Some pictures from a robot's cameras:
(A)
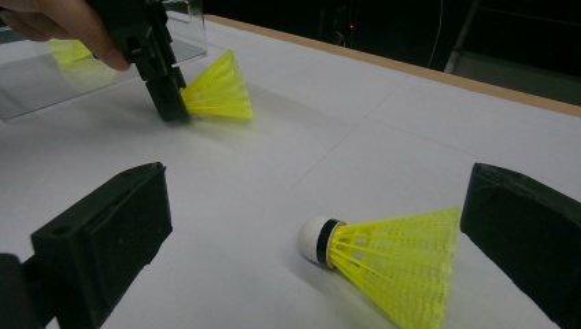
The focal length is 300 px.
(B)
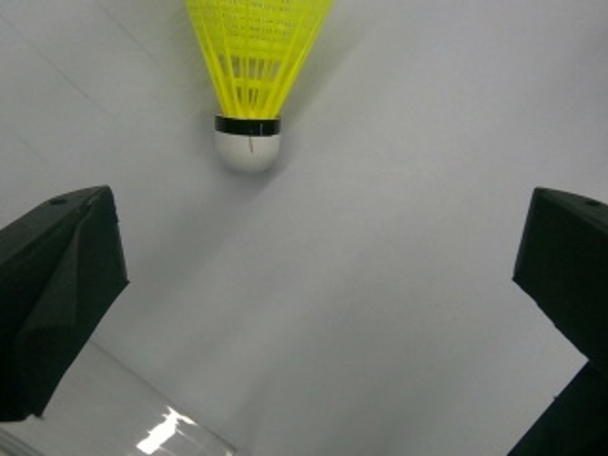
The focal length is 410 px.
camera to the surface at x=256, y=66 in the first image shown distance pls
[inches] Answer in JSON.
{"estimate_in": 15.8}
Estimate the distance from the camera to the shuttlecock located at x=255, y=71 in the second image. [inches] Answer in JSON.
{"estimate_in": 5.9}
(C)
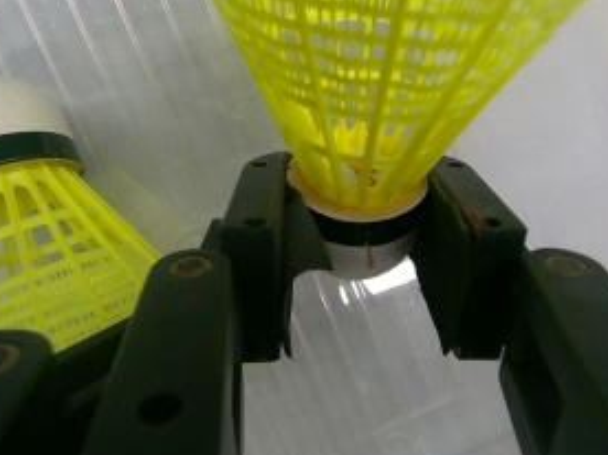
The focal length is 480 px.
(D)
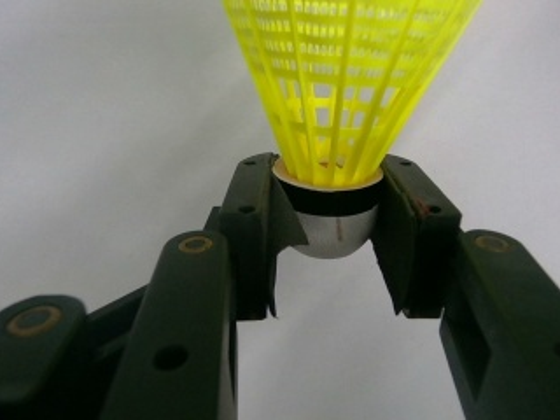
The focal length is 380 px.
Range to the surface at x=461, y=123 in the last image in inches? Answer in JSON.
{"estimate_in": 6.5}
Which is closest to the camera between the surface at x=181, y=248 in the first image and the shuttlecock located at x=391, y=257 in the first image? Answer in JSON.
{"estimate": "shuttlecock located at x=391, y=257 in the first image"}
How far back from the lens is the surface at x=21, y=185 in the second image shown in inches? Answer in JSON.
{"estimate_in": 6.4}
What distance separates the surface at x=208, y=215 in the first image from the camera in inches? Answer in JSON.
{"estimate_in": 7.7}
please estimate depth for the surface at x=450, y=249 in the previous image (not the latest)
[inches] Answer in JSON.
{"estimate_in": 3.1}
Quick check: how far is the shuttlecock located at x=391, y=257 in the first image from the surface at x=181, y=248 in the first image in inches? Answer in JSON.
{"estimate_in": 4.6}
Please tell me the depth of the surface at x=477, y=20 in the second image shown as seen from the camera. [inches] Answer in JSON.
{"estimate_in": 7.9}
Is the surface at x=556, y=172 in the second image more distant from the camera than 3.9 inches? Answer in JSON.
{"estimate": true}
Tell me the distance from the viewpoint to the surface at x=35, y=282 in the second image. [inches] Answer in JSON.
{"estimate_in": 2.5}
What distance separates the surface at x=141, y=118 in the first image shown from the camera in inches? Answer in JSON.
{"estimate_in": 11.3}
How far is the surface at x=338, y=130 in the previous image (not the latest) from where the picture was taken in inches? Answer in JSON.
{"estimate_in": 2.8}
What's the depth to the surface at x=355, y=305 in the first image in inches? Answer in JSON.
{"estimate_in": 6.1}
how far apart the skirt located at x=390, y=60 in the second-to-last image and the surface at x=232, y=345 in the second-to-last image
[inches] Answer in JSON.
{"estimate_in": 1.7}
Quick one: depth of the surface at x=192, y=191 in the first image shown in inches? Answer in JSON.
{"estimate_in": 8.4}
